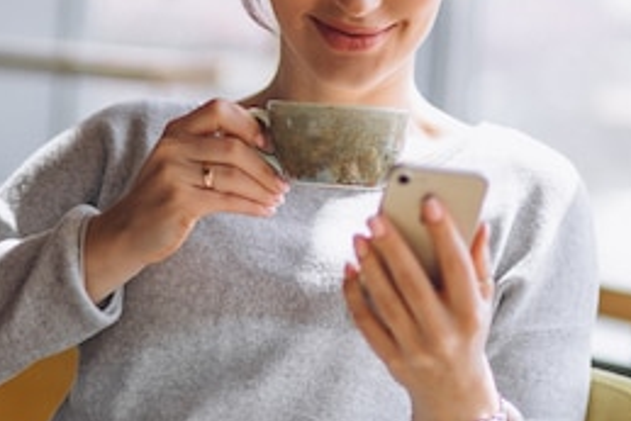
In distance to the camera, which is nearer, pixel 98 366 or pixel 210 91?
pixel 98 366

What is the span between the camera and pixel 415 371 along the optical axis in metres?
1.58

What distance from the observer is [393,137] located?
64.9 inches

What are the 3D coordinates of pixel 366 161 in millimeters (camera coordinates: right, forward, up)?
(40, 1638, 38)

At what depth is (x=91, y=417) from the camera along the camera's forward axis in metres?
1.93

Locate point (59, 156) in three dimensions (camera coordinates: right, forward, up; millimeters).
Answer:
(-242, 1999, 51)

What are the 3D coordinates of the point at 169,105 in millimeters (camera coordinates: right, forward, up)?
(-142, 2045, 102)

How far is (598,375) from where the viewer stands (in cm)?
197

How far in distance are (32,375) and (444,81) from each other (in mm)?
2035

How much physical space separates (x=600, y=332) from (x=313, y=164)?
227 centimetres

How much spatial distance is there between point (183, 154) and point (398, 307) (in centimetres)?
26

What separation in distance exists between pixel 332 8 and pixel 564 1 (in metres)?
2.07

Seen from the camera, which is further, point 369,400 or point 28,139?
point 28,139

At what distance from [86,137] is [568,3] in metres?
2.04

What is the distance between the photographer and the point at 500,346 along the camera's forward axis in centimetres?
185

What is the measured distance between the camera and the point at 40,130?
19.0ft

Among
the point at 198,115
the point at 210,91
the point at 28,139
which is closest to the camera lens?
the point at 198,115

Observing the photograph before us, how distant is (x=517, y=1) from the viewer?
13.4 feet

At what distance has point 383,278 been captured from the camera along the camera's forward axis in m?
1.53

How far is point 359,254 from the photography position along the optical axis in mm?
1549

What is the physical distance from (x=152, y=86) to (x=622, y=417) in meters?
3.01

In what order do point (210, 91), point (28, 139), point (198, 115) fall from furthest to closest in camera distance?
point (28, 139)
point (210, 91)
point (198, 115)
